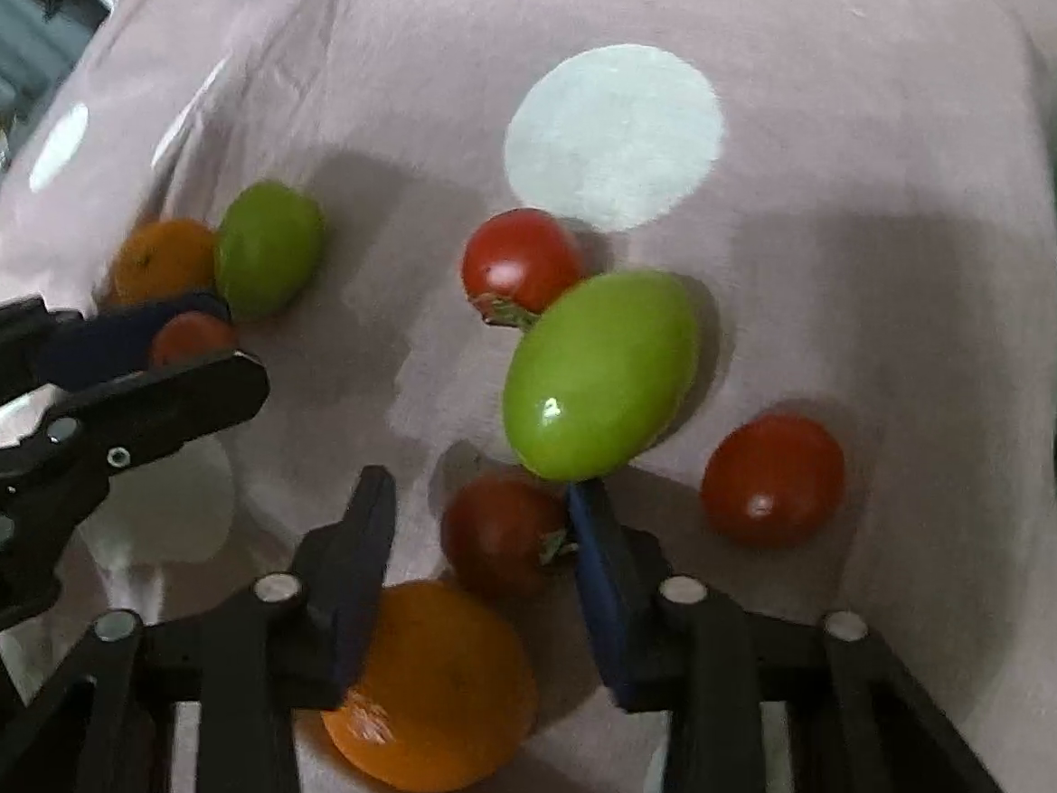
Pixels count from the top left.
width of the green fruit at (600, 376)? 0.033 m
What is the maximum extent of the green fruit at (600, 376)? 0.049 m
Please compute the straight-line distance between the green fruit at (600, 376) and the red tomato at (505, 527). 0.037 m
